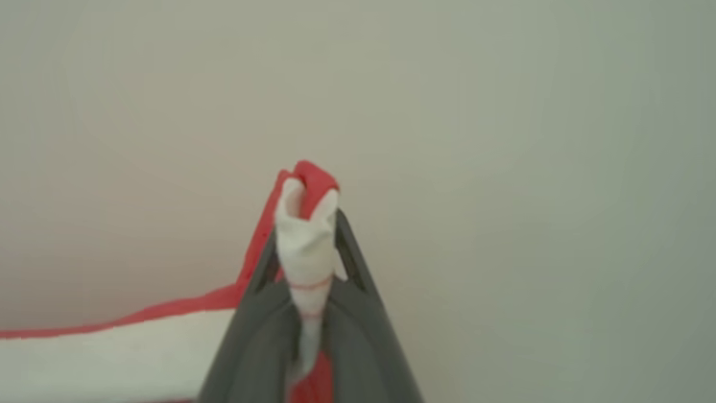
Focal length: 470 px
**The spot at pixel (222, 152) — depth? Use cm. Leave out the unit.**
19.5

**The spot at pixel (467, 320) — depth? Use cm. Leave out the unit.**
22.0

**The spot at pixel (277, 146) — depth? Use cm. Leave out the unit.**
19.3

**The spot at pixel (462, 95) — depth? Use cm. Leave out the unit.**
18.4

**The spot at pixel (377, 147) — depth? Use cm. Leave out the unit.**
19.2

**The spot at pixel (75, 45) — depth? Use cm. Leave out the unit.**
18.1

